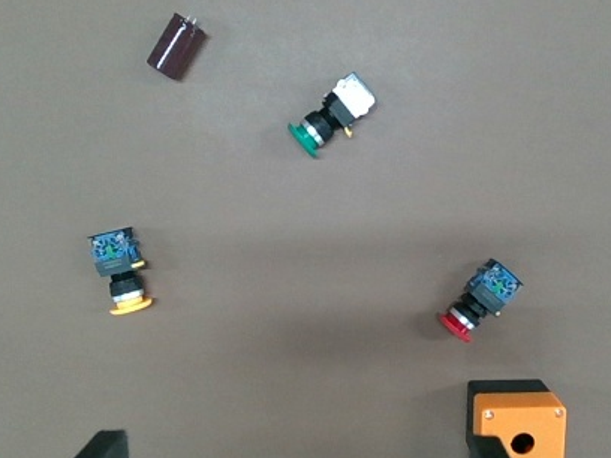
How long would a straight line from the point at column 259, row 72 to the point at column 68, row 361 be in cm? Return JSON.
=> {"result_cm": 34.4}
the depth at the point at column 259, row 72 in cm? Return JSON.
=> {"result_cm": 53.7}
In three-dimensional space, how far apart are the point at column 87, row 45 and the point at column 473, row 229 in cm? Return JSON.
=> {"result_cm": 39.8}
